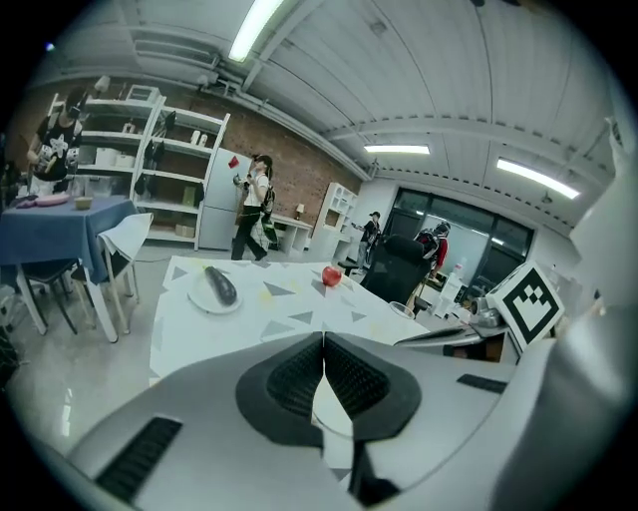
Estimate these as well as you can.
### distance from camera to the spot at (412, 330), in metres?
The camera is 0.5m from the spot at (412, 330).

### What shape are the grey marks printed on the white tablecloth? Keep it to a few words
mostly triangles

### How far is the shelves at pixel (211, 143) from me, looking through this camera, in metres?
It's 1.8m away.

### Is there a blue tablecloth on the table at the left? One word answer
Yes

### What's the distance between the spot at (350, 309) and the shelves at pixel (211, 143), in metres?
3.1m or so.

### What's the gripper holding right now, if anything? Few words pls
nothing, jaws look empty

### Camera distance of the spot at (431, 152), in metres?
Approximately 2.1m.

